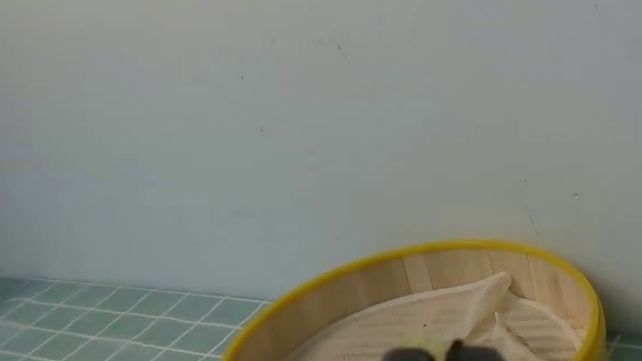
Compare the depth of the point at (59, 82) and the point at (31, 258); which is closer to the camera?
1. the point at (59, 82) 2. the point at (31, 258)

1

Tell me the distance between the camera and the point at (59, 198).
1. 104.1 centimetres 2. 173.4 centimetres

1

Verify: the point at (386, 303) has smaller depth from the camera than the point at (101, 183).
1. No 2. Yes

2

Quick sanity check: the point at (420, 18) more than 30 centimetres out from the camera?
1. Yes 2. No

1

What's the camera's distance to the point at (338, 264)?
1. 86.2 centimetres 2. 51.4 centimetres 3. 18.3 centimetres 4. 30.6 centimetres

1

